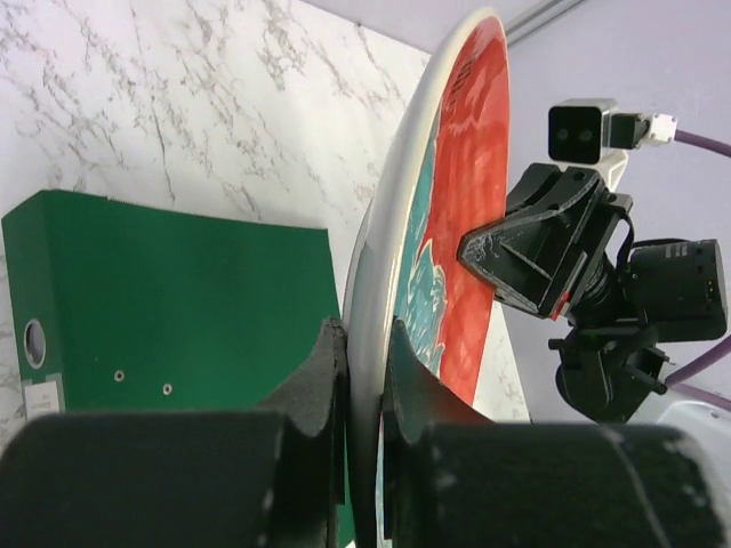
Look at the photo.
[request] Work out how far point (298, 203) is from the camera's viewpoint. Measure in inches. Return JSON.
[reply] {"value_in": 19.4}
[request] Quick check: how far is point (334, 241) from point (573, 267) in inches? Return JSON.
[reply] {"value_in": 11.6}
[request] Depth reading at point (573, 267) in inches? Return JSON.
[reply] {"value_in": 11.0}
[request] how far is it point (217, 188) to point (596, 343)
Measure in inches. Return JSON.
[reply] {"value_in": 14.1}
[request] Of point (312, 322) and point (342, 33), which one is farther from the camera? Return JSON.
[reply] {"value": "point (342, 33)"}
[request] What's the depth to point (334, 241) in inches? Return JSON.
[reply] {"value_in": 20.4}
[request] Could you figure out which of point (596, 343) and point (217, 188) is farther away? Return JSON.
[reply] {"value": "point (217, 188)"}
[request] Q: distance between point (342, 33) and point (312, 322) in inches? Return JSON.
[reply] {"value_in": 16.3}
